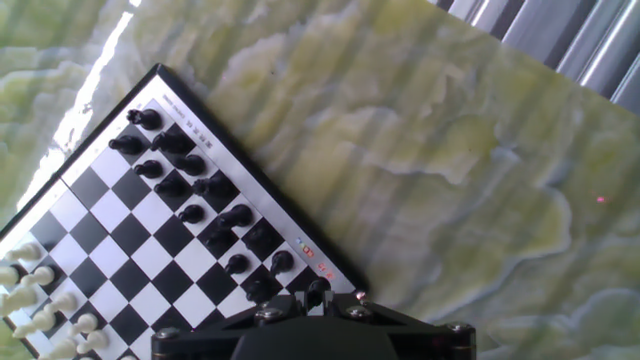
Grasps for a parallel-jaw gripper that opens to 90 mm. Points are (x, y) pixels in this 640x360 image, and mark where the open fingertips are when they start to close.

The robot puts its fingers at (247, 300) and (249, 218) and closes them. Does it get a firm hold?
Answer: No

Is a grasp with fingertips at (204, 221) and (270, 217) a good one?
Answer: Yes

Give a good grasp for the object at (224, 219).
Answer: [[212, 242], [259, 190]]

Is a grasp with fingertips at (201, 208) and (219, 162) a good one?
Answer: Yes

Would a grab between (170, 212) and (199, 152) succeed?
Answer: No

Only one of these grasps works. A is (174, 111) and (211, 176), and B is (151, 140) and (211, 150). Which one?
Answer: B

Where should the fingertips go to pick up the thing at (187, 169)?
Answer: [[158, 125], [204, 183]]

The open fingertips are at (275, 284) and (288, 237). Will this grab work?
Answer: Yes

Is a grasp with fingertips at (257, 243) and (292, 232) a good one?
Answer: No

